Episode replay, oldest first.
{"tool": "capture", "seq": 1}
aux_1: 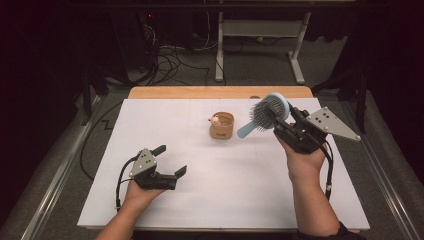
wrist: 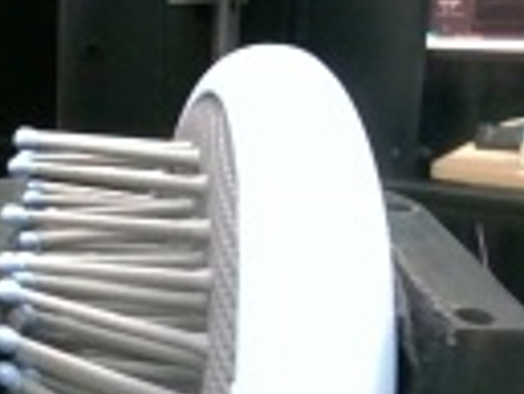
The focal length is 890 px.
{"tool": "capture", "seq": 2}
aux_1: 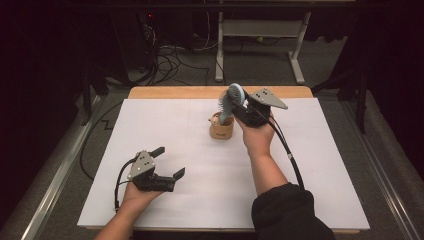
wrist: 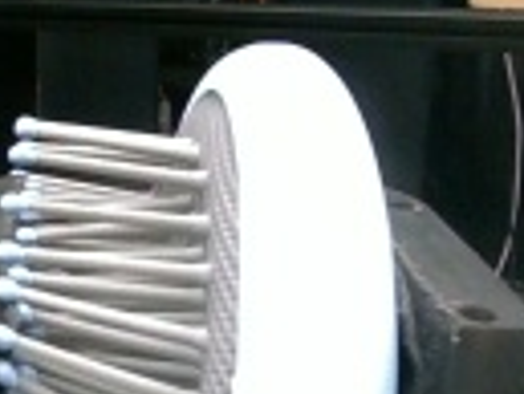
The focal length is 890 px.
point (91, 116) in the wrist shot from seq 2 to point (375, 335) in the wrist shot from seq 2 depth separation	53.3 inches
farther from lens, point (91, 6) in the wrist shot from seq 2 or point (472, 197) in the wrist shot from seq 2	point (472, 197) in the wrist shot from seq 2
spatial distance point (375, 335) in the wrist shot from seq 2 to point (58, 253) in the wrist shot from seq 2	1.4 inches
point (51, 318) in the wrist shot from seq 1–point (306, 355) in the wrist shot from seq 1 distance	1.0 inches
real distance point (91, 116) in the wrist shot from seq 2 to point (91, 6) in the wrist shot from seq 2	12.2 inches
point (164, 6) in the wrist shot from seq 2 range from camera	43.6 inches
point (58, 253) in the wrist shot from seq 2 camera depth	3.7 inches
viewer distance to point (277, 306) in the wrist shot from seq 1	3.1 inches
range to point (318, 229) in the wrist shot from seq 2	3.3 inches
